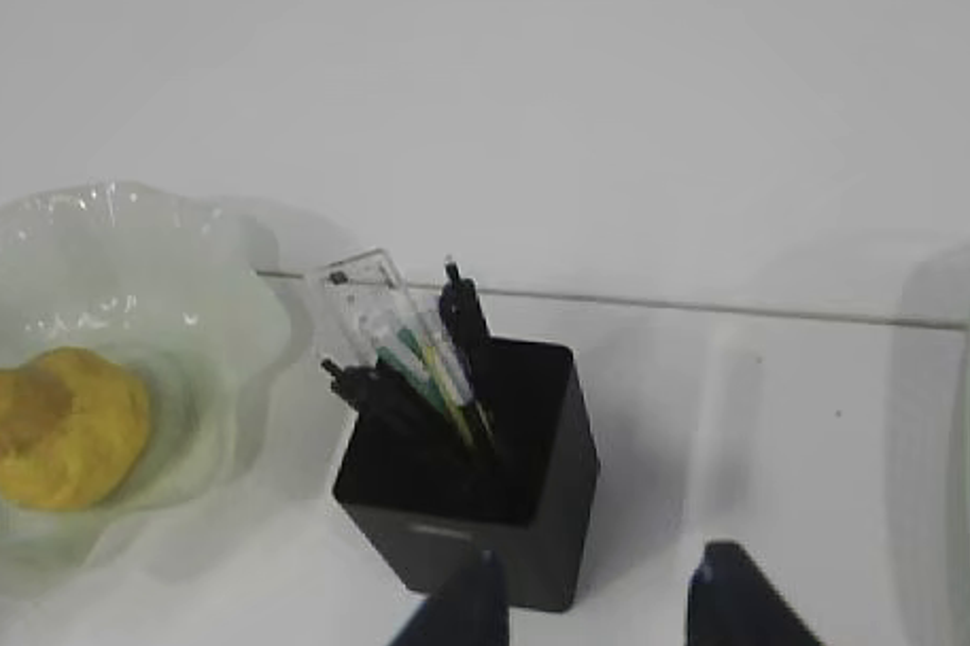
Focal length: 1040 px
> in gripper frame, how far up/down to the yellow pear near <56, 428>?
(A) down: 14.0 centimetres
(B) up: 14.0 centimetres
(A)
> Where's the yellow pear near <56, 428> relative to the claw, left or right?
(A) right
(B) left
(B)
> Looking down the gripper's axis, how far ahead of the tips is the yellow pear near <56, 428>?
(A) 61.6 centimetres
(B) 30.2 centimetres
(B)
